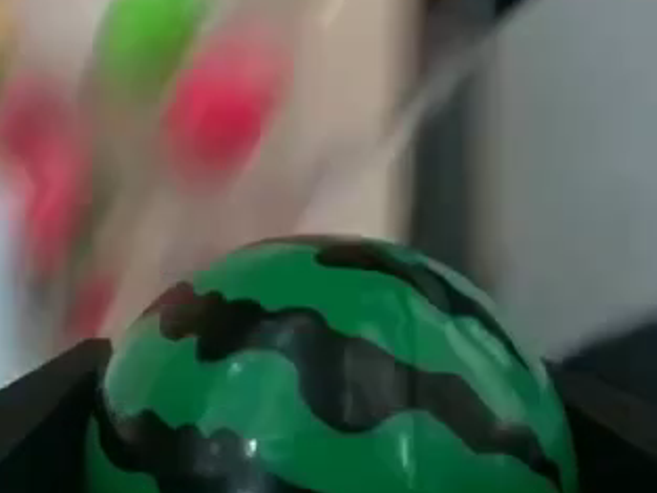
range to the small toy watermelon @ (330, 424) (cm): 6.8
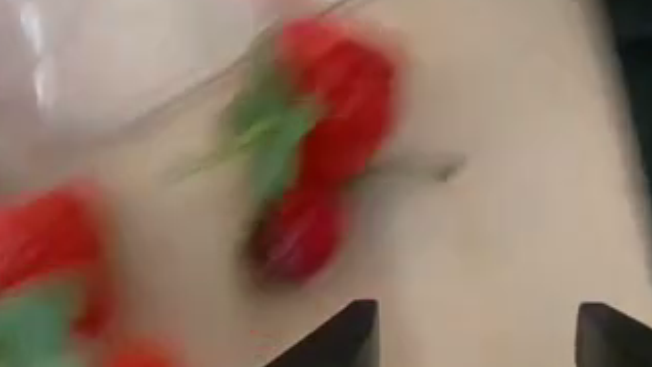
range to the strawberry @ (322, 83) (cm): 12.1
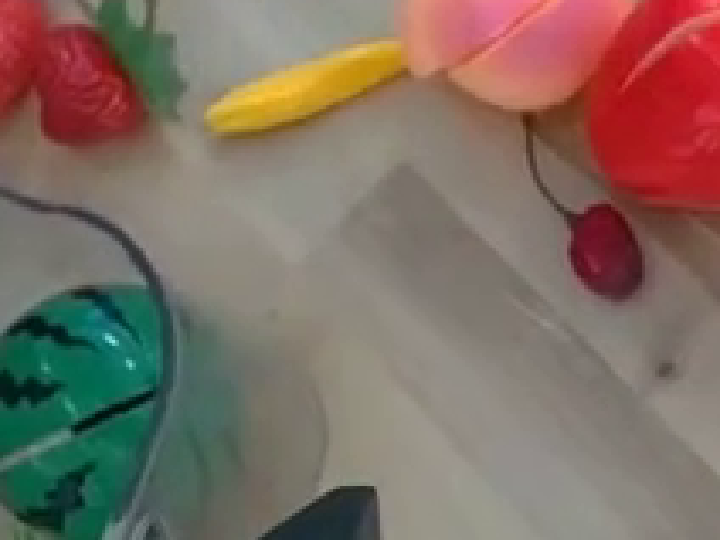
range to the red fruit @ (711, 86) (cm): 24.1
